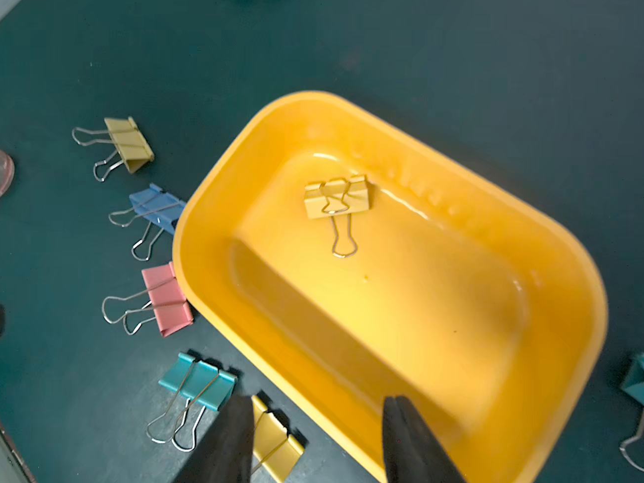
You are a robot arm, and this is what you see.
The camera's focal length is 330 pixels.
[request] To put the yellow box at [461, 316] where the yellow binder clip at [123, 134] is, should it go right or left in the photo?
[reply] Left.
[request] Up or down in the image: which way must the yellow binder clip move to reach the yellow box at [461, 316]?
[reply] Down.
